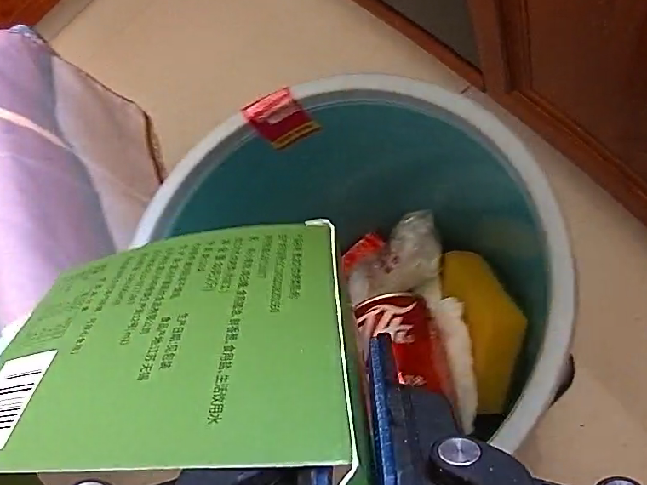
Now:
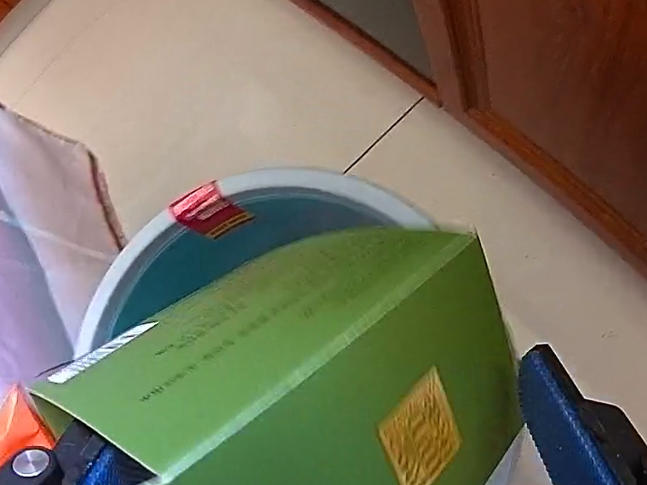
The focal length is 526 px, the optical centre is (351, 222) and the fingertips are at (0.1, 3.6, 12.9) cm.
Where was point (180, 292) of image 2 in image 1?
[239, 205]
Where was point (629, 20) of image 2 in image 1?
out of view
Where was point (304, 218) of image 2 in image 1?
[370, 131]
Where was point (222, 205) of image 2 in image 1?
[293, 110]
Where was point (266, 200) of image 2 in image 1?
[337, 106]
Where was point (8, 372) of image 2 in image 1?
[58, 263]
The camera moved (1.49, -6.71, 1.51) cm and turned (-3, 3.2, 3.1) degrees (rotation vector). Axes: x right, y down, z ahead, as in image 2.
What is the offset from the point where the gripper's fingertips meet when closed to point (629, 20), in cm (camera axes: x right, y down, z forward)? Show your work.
In image 1: out of view, so can't triangulate
Estimated depth ≈ 25.4 cm
Right of the camera ≈ 15.9 cm
Down from the camera ≈ -11.5 cm
Offset = (right, down, depth) - fingertips = (15.9, -11.5, 25.4) - (0.1, 3.6, 12.9) = (15.8, -15.1, 12.5) cm
Between the fingers? no
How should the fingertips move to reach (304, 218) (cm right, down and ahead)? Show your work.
In image 1: (370, 131)
Lens distortion: small
Without the rotation = (370, 131) rotated by (3, -3.2, -3.1) degrees = (335, 102)
Shift in y = 102 - 218 = -116 px
Pixels from centre = 102 - 222 = -120 px
Depth = (focal length · move down - pixels from centre · move ahead) / shift = (526 · (-6.71) - (-120) · 1.51) / (-116) = (-3529.46 - (-181.2)) / (-116) = -3348.26 / (-116) = 28.9 cm
Right of the camera = (x - centre x) · depth / focal length = (304 - 351) · 28.9 / 526 = -2.6 cm
Down from the camera = (y - centre y) · depth / focal length = (218 - 222) · 28.9 / 526 = -0.2 cm
Offset = (right, down, depth) - fingertips = (-2.6, -0.2, 28.9) - (0.1, 3.6, 12.9) = (-2.7, -3.8, 16.0) cm
Between the fingers? no
